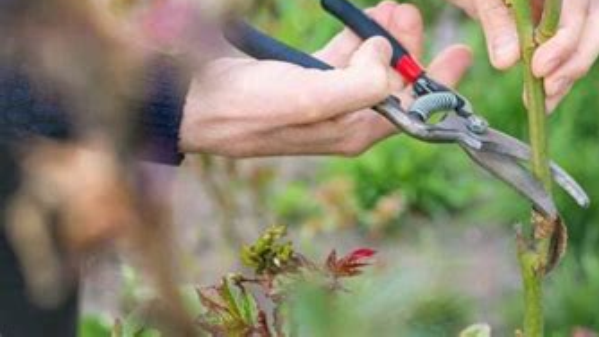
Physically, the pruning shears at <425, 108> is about 0.2 metres in length.
